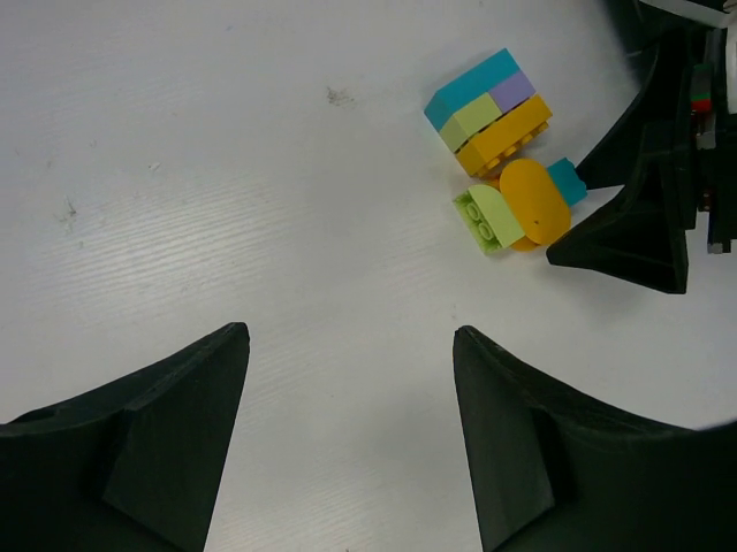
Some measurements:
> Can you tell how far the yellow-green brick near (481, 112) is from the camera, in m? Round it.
About 0.30 meters from the camera.
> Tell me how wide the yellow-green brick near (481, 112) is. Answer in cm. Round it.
I'd estimate 2 centimeters.
